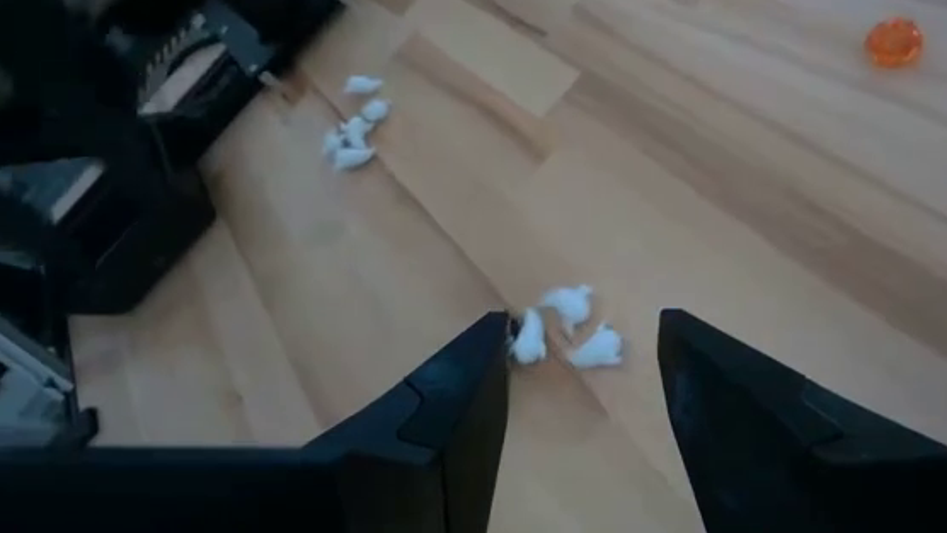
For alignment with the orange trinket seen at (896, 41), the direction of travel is right.
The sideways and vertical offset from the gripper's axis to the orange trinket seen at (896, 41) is 162 mm to the right and 50 mm up.
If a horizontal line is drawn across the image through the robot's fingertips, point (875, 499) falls below it.
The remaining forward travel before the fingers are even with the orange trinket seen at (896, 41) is 184 mm.
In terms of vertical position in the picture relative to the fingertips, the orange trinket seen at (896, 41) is further up.
